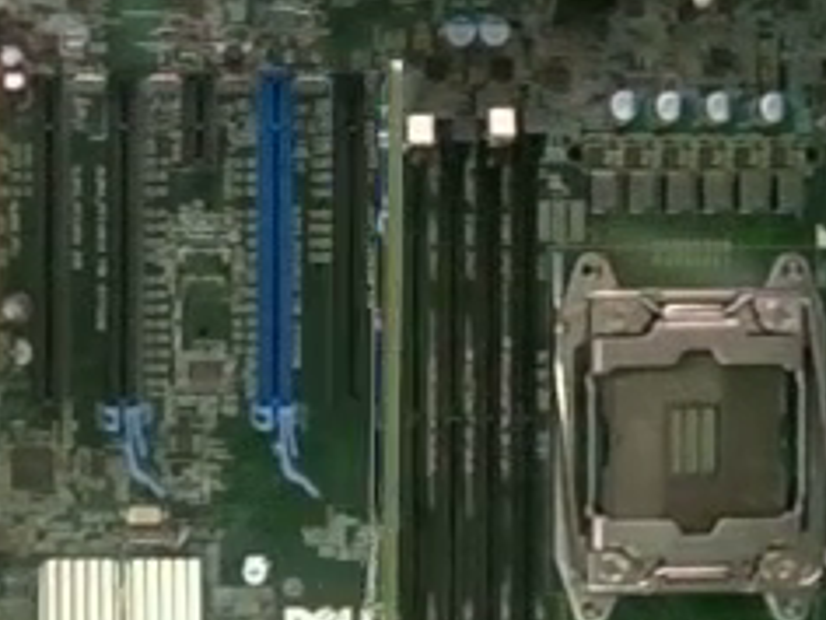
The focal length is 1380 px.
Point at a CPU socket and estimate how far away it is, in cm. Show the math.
Position in the image: (694, 478)
Edge pixels: (696, 292), (696, 590)
Span in pixels = 590 - 292 = 298 px
Physical span ≈ 8.2 cm
Depth = focal length × physical span / span in pixels = 1380 × 8.2 / 298 = 38.0 cm
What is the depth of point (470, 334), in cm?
38.1
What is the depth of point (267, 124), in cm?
37.3
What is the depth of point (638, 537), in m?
0.378
